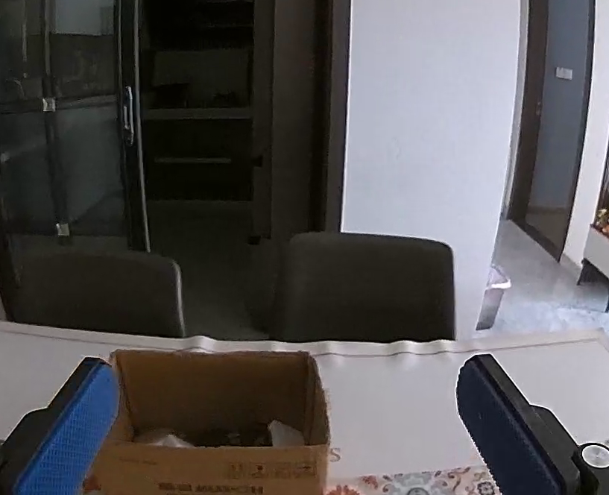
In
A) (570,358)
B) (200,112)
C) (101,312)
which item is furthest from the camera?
(200,112)

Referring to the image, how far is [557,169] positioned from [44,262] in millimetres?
3704

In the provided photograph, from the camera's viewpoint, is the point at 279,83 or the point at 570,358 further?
the point at 279,83

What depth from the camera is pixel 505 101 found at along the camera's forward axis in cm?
145.1

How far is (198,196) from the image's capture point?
3.471 meters

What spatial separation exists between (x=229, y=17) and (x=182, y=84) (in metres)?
0.628

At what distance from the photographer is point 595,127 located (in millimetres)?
2400

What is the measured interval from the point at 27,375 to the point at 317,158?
1253 mm

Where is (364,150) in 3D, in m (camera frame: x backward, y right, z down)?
(-1.504, 0.200, -0.323)

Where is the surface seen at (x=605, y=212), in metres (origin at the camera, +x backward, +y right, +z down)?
(-2.377, 1.849, -0.202)

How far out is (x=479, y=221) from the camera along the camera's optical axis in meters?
1.632

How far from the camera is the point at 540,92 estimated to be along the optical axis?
3.377m

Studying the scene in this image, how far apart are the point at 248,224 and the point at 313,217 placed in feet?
4.923

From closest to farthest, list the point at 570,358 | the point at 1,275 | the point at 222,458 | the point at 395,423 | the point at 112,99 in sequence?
1. the point at 222,458
2. the point at 395,423
3. the point at 570,358
4. the point at 112,99
5. the point at 1,275

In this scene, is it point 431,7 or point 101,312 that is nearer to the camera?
point 101,312

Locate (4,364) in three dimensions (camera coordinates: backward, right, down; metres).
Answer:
(-0.657, -0.516, 0.207)

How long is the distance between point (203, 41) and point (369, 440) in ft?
10.633

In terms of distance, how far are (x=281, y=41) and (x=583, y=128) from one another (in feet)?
7.071

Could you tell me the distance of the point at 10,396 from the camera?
1.944 feet

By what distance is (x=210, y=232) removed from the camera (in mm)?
3051

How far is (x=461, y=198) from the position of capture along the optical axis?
5.216ft

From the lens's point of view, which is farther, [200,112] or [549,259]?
[200,112]

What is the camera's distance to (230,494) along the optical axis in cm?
40.6
